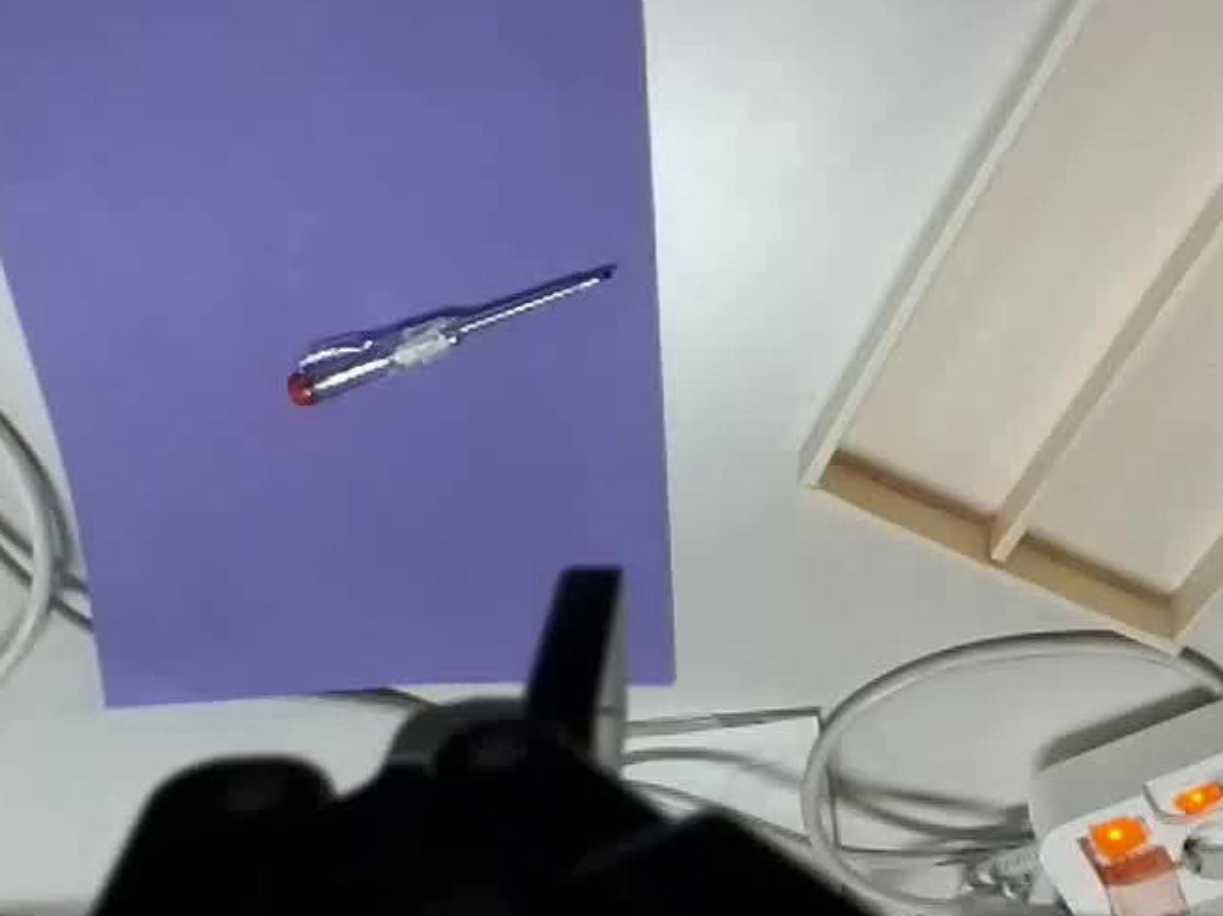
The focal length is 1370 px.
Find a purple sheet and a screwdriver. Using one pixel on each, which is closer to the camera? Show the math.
Purple sheet: pixel (417, 541), depth ~ 60.0 cm
Screwdriver: pixel (451, 337), depth ~ 54.6 cm
Depths: 54.6 < 60.0
Closer: screwdriver
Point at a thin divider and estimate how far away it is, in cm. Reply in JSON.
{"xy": [1171, 277], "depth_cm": 51.1}
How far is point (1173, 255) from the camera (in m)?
0.514
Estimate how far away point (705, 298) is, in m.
0.537
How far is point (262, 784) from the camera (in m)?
0.107
